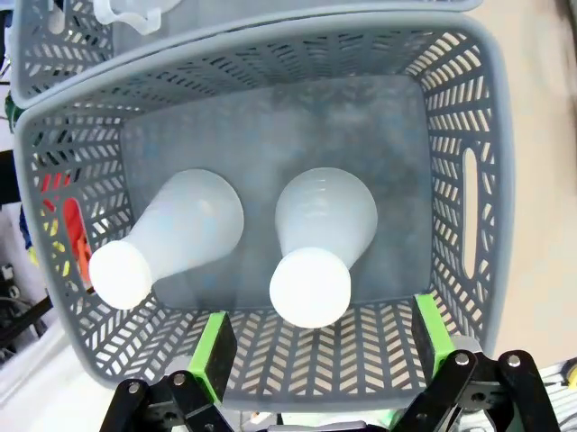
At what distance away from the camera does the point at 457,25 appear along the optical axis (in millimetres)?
121

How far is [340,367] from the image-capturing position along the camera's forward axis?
0.222m

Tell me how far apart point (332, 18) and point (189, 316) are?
0.293m

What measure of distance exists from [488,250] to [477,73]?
9.8 cm

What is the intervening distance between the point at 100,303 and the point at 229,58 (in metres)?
0.227

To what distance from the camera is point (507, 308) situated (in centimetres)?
28.4

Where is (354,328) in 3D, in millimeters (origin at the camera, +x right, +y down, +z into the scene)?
(54, 91, 264)

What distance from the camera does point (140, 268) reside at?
16.8 cm

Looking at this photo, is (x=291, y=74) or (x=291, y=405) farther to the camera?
(x=291, y=74)

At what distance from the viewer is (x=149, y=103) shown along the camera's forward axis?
234 millimetres

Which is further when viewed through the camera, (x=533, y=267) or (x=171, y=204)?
(x=533, y=267)

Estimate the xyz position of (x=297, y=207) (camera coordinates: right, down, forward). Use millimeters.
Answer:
(5, -9, 217)

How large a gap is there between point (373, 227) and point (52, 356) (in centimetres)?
154.8

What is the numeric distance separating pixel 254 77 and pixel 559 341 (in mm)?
441

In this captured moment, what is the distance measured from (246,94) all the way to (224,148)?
5.0 cm

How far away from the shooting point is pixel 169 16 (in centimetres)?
24.4

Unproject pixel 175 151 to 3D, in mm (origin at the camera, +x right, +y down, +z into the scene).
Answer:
(-105, -64, 282)

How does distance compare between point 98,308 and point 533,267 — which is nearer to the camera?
point 98,308

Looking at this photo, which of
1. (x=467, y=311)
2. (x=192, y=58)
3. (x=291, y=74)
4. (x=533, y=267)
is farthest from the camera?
(x=533, y=267)

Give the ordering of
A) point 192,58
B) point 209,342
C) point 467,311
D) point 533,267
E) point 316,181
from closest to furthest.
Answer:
point 209,342 → point 192,58 → point 467,311 → point 316,181 → point 533,267

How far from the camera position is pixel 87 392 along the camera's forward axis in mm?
962

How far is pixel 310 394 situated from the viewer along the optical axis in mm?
200

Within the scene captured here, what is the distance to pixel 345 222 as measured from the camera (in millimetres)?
204
